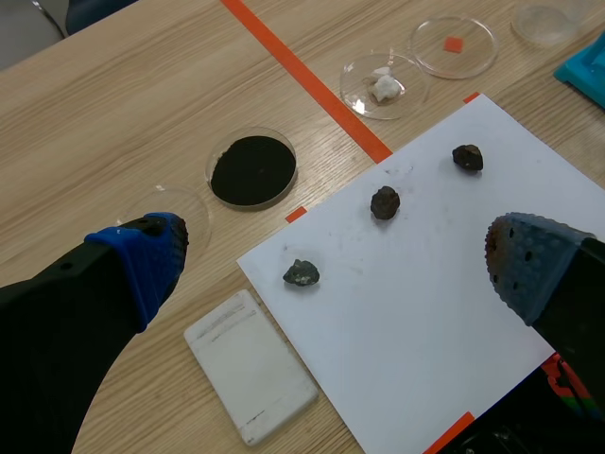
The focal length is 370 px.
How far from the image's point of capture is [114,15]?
0.48m

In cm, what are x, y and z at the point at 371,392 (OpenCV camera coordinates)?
(4.9, 11.8, 27.7)

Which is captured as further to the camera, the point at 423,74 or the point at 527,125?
the point at 423,74

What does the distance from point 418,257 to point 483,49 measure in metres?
0.26

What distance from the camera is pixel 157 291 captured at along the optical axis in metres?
0.10

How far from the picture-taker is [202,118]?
39.7cm

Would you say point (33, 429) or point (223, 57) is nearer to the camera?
point (33, 429)

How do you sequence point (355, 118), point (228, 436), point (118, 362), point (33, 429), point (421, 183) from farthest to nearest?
point (355, 118) → point (421, 183) → point (118, 362) → point (228, 436) → point (33, 429)

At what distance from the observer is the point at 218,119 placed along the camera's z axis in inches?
15.54

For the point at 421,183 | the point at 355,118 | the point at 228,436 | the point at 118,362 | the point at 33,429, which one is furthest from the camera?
the point at 355,118

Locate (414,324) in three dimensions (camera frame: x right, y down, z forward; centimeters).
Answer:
(8.6, 7.2, 29.4)

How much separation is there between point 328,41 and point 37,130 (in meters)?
0.34

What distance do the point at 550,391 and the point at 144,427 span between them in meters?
0.30

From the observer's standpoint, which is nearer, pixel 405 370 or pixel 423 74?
pixel 405 370

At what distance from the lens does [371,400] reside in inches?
10.79

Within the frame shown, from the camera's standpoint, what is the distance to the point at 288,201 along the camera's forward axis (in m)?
0.35

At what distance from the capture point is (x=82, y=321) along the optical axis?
0.07 m

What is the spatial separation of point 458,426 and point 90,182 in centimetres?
39.8

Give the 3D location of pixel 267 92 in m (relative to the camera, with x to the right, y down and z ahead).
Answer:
(-0.042, -0.154, 0.404)

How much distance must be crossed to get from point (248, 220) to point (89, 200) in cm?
16.7

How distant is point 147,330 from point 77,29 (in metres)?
0.97

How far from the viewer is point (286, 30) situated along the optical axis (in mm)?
439

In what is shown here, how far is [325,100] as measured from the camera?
0.39 m
